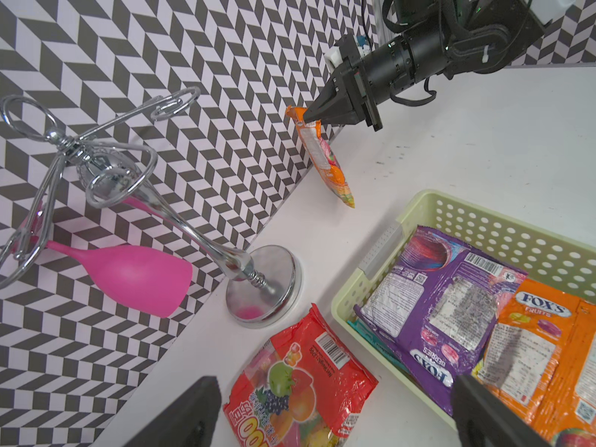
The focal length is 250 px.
### What depth does the camera see pixel (365, 20) at? Give it in cm.
about 65 cm

### Of pixel (102, 425) and pixel (468, 424), which one is farther from the camera?
pixel (102, 425)

### For the log: distance between pixel (423, 170) and pixel (546, 393)? Give it in cm.
about 35 cm

### Depth estimate for pixel (423, 170), please. Give it in cm.
about 46 cm

